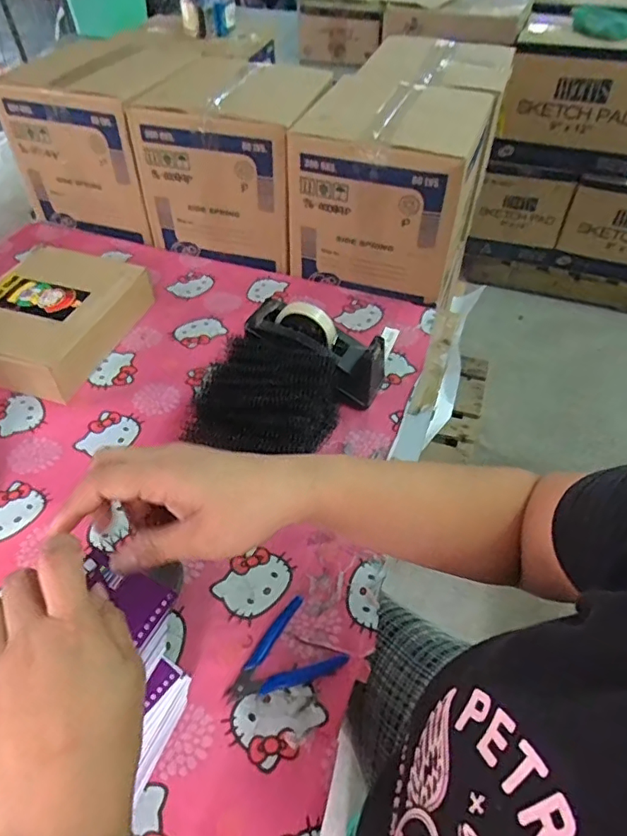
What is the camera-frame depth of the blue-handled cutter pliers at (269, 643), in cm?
54.6
